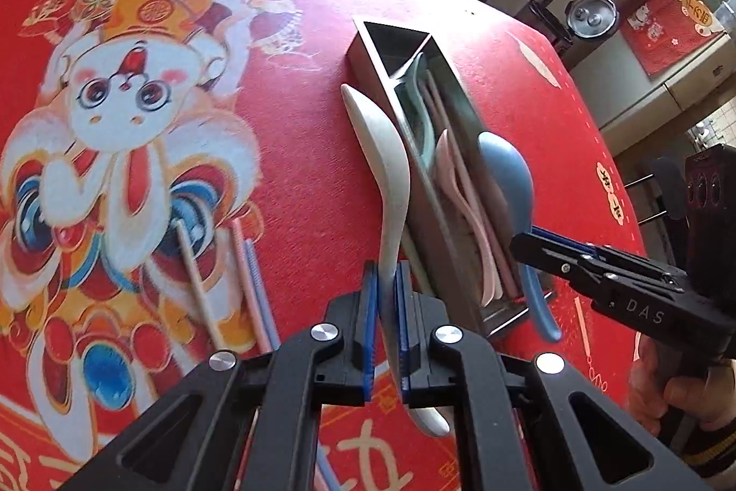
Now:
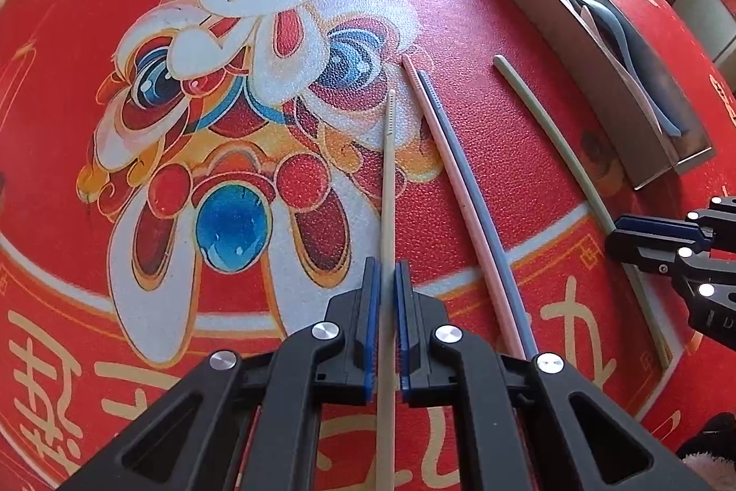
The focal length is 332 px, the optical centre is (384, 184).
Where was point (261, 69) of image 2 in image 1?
[112, 227]
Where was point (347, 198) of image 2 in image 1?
[184, 363]
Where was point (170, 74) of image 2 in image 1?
[42, 216]
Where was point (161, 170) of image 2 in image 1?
[50, 321]
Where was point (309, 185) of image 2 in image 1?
[156, 351]
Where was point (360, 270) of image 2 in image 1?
hidden
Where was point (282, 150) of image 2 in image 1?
[134, 318]
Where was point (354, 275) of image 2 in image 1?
hidden
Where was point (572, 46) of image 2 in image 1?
[414, 197]
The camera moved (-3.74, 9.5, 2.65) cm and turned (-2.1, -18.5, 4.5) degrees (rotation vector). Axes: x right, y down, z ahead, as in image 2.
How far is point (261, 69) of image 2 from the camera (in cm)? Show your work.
In image 1: (112, 227)
Lens distortion: too large to triangulate
Estimated depth: about 16.8 cm
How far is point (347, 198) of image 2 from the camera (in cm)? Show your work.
In image 1: (184, 363)
Lens distortion: too large to triangulate
Estimated depth: about 14.4 cm
